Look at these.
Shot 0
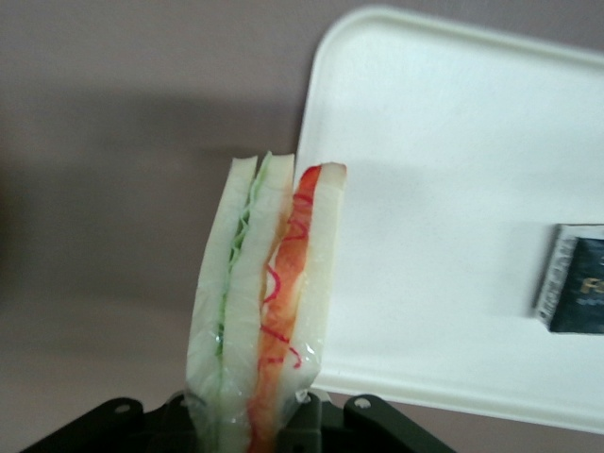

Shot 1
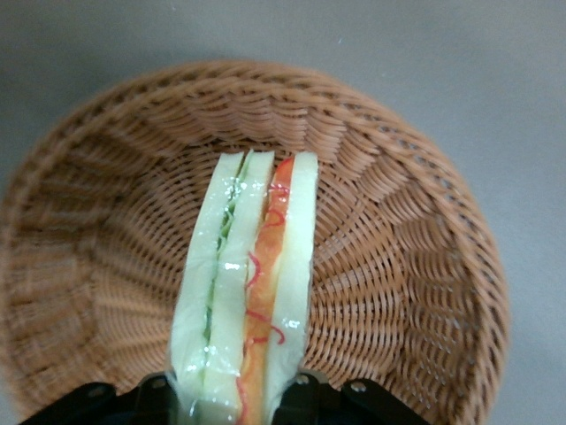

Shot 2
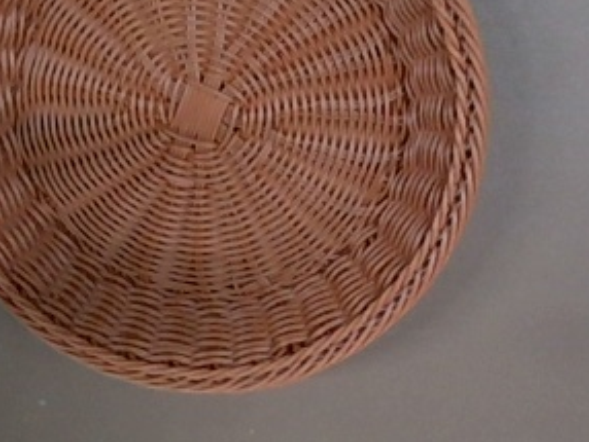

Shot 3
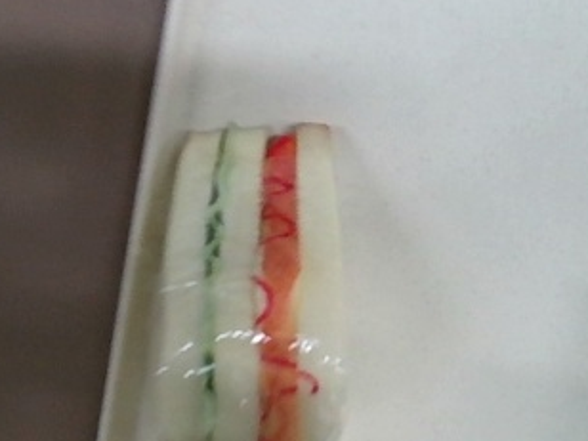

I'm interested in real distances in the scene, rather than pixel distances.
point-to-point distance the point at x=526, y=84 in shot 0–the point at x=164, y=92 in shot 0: 0.22 m
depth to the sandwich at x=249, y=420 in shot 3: 0.18 m
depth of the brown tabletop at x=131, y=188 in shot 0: 0.25 m
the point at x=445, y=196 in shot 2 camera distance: 0.39 m
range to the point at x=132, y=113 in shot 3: 0.25 m
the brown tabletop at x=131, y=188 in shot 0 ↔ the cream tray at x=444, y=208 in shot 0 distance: 0.21 m
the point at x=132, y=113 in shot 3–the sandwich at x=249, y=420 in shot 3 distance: 0.12 m
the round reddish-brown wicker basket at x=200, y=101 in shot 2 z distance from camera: 0.44 m
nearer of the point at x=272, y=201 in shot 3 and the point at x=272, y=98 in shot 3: The point at x=272, y=201 in shot 3
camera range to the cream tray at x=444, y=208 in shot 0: 0.25 m
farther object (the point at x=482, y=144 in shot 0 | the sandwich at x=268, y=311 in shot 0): The point at x=482, y=144 in shot 0
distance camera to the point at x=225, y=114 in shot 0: 0.23 m
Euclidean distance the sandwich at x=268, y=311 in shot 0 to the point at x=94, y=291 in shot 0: 0.23 m
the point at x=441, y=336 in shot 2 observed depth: 0.47 m
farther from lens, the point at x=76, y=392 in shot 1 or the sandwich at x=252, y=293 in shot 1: The sandwich at x=252, y=293 in shot 1
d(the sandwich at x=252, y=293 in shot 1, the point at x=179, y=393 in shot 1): 0.04 m
